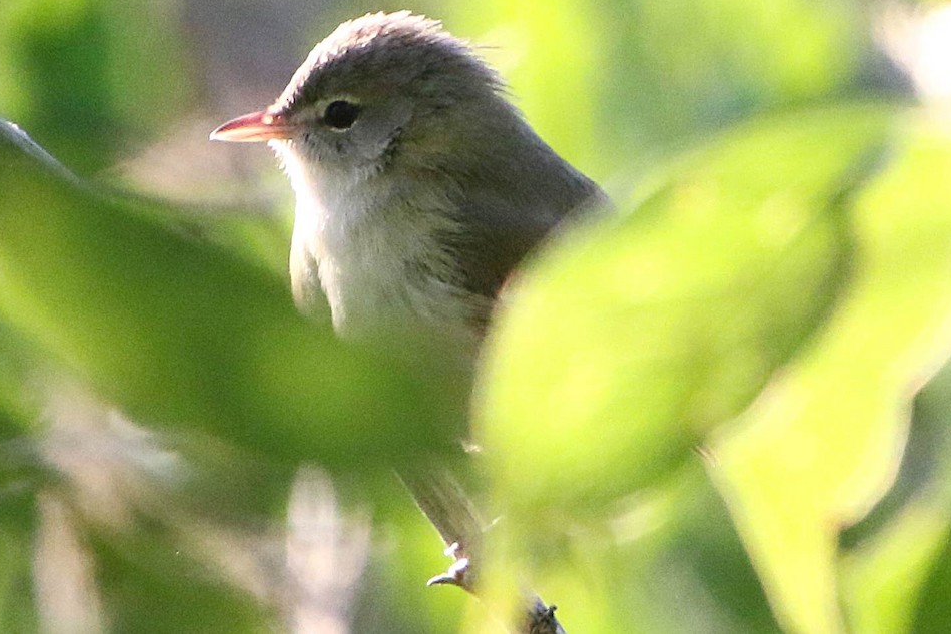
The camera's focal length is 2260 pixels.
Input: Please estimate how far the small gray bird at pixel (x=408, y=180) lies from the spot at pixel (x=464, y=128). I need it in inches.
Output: 0.6 inches.
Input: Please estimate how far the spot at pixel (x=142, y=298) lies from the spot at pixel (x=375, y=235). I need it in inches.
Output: 6.4 inches.
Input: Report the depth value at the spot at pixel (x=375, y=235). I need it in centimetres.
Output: 29.5 centimetres.
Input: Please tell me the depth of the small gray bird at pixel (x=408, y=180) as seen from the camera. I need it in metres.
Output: 0.306 metres.
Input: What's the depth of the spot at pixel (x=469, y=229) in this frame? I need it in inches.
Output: 11.6 inches.
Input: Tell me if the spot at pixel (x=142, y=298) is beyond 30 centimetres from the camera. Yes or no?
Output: No.
